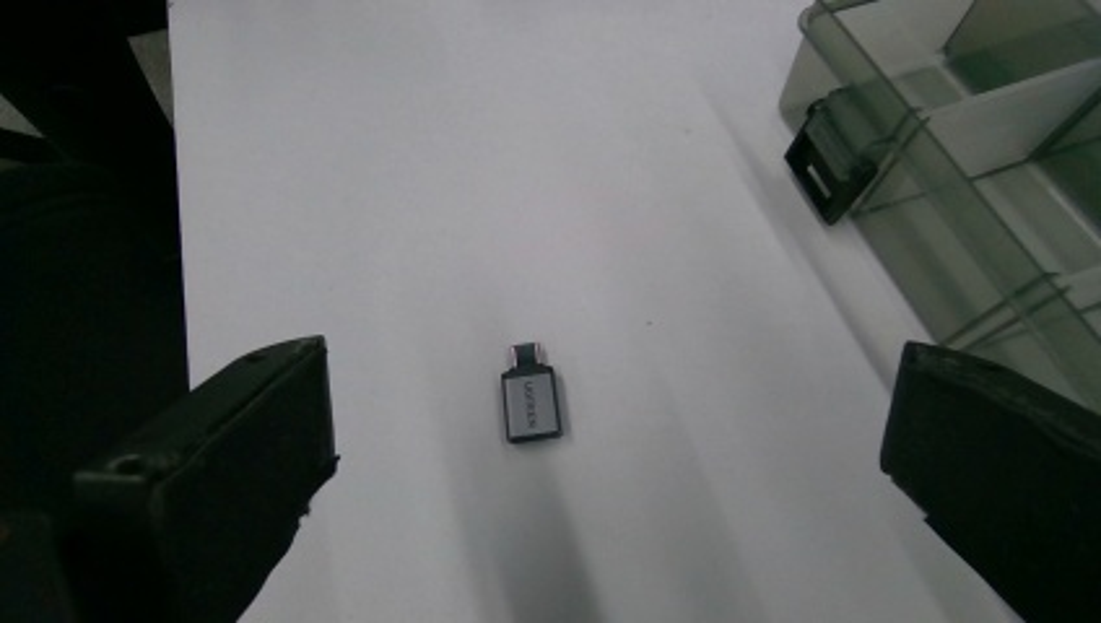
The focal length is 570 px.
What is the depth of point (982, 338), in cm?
13.5
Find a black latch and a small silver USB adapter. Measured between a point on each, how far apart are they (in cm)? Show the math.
Black latch: pixel (832, 157), depth ~ 15.5 cm
Small silver USB adapter: pixel (533, 403), depth ~ 14.8 cm
Offset in the image plane ~ 10.6 cm
Depth offset = 15.5 - 14.8 = 0.7 cm
Total distance = sqrt(offset in the image plane**2 + depth offset**2) = sqrt(10.6**2 + 0.7**2) = 10.6 cm
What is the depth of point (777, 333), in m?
0.159
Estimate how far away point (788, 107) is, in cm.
18.6
